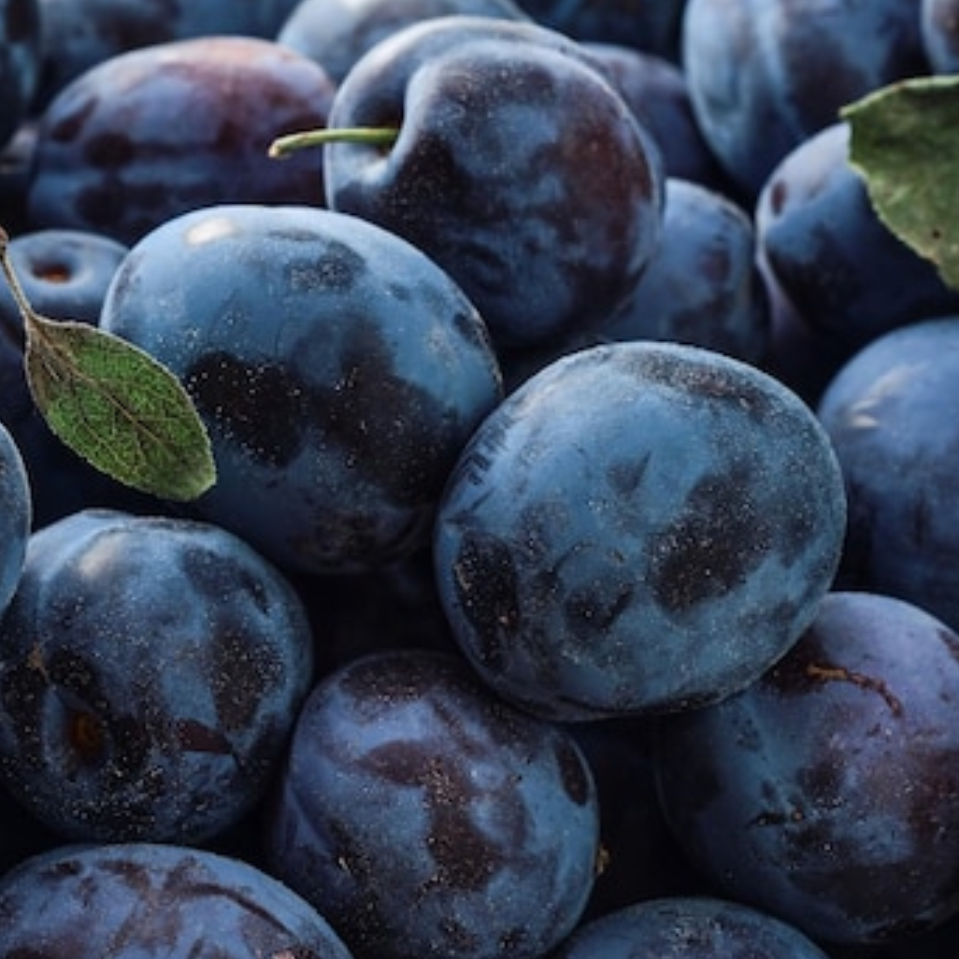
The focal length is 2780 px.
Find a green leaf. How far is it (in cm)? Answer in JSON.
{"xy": [119, 407], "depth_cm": 28.6}
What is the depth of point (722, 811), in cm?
29.6
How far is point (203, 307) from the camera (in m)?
0.292
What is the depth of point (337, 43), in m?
0.373
